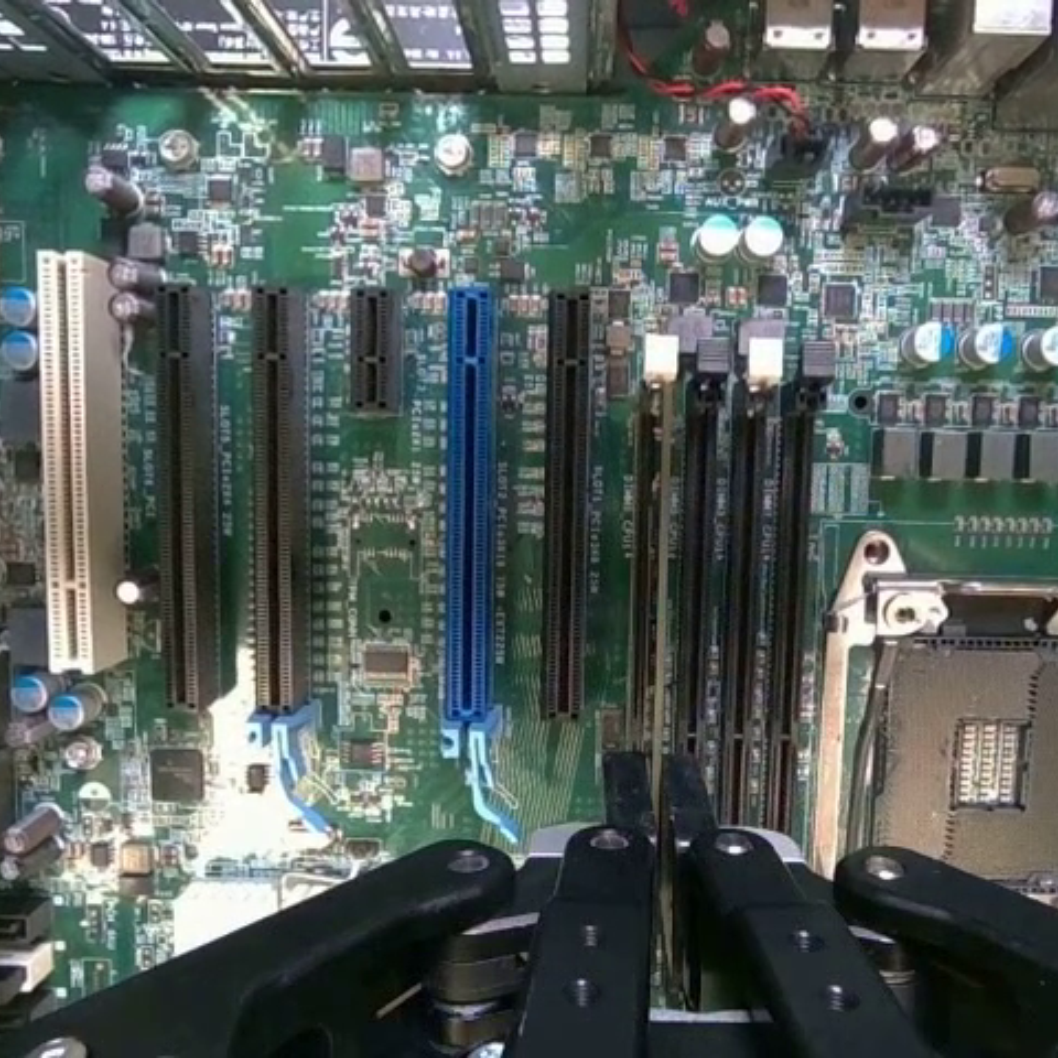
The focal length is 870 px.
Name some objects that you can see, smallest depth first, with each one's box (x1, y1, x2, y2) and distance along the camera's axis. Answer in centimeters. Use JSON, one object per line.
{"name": "white PCI slot", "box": [37, 251, 128, 674], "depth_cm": 17.0}
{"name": "black PCIe slot", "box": [251, 287, 309, 712], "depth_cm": 17.6}
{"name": "black PCIe slot", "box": [156, 284, 223, 710], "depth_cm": 17.6}
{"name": "black PCIe slot", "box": [674, 377, 723, 763], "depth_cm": 17.7}
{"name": "black RAM slot", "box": [350, 287, 403, 414], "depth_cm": 17.7}
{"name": "black PCIe slot", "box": [542, 291, 591, 719], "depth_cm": 18.2}
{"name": "blue PCIe slot", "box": [443, 287, 496, 725], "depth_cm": 18.3}
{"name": "black PCIe slot", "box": [765, 381, 818, 833], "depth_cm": 18.3}
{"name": "black RAM slot", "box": [719, 386, 767, 824], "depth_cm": 18.8}
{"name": "black PCIe slot", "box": [628, 390, 661, 749], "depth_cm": 18.9}

